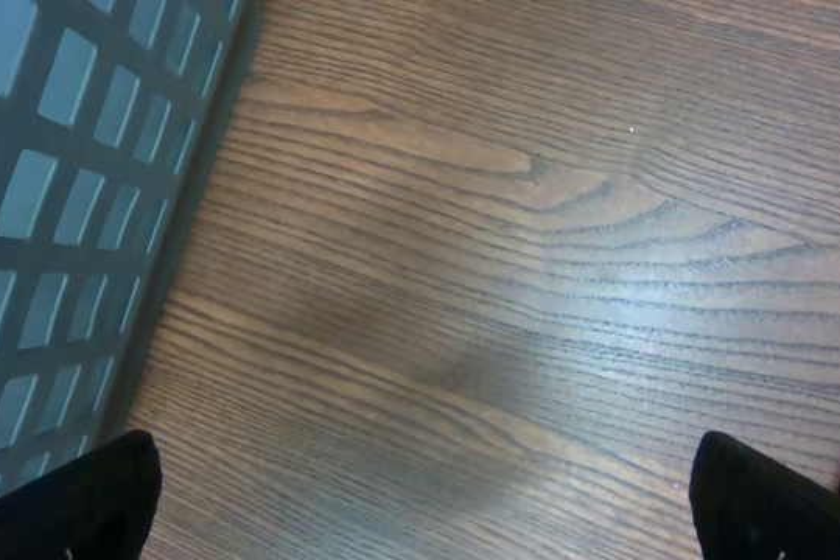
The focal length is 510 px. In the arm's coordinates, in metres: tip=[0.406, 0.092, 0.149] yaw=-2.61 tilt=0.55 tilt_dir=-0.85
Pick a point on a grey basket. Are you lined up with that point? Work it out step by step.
Grey basket: at (81, 87)
Where the gripper would land: (449, 375)
Offset right in the picture ≈ -0.106 m
Offset up in the picture ≈ 0.095 m
Picture right, in the arm's axes = (cos(yaw), sin(yaw)) = (cos(-2.61), sin(-2.61)) = (-0.862, -0.507)
Picture up, in the arm's axes = (-sin(yaw), cos(yaw)) = (0.507, -0.862)
Move = offset right × picture right + offset up × picture up = -0.106 × (-0.862, -0.507) + 0.095 × (0.507, -0.862) = (0.140, -0.028) m
Target = tip + move = (0.406, 0.092) + (0.140, -0.028) = (0.546, 0.064) m
Length of the move = √(0.140² + (-0.028)²) = 0.143 m
Lined up (within 0.02 m)? 0.143 ≥ 0.02, so no
